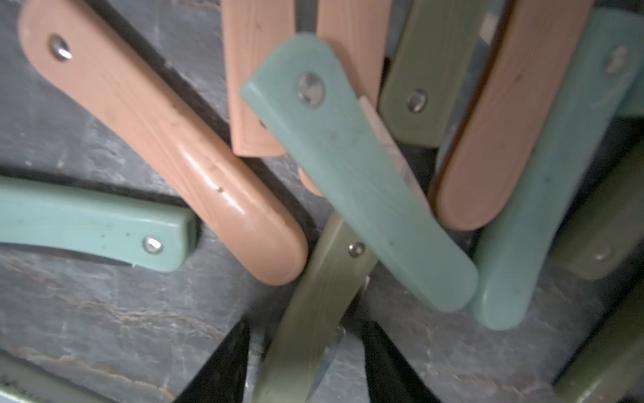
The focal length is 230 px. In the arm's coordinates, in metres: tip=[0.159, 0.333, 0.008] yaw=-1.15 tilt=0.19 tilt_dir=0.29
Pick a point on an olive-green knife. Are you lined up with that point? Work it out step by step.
Olive-green knife: at (314, 314)
Spot straight below the gripper: (311, 331)
Offset right in the image ≈ 0.001 m
Offset up in the image ≈ 0.016 m
Image right, in the arm's axes = (cos(yaw), sin(yaw)) = (cos(-1.15), sin(-1.15)) = (0.408, -0.913)
Image up, in the arm's axes = (-sin(yaw), cos(yaw)) = (0.913, 0.408)
Move = offset right * image right + offset up * image up = 0.001 * (0.408, -0.913) + 0.016 * (0.913, 0.408) = (0.015, 0.006) m
Goal = tip + move = (0.159, 0.333) + (0.015, 0.006) = (0.174, 0.339) m
Distance to move = sqrt(0.015^2 + 0.006^2) = 0.016 m
Lined up (within 0.02 m)? 0.016 < 0.02, so yes
